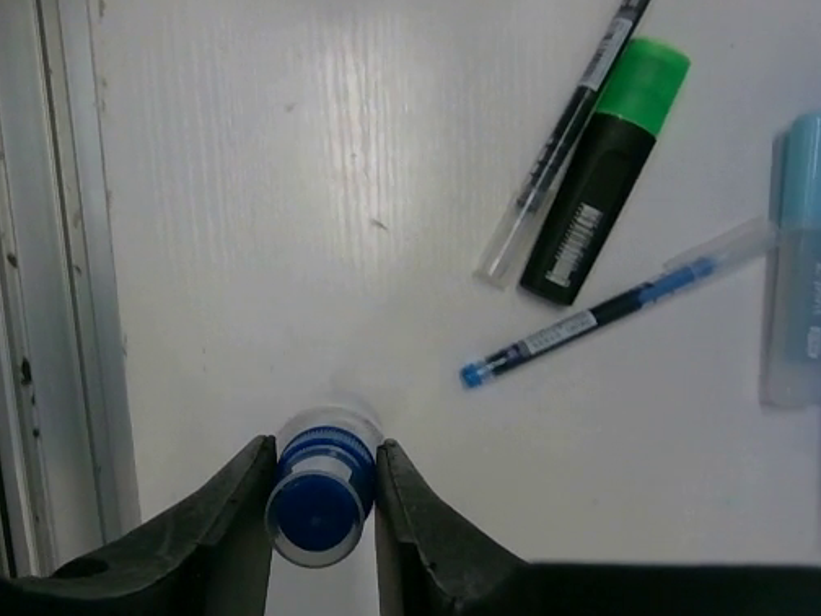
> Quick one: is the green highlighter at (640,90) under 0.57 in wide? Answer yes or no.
No.
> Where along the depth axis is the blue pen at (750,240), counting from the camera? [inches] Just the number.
10.5
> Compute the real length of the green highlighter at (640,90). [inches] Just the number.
4.2
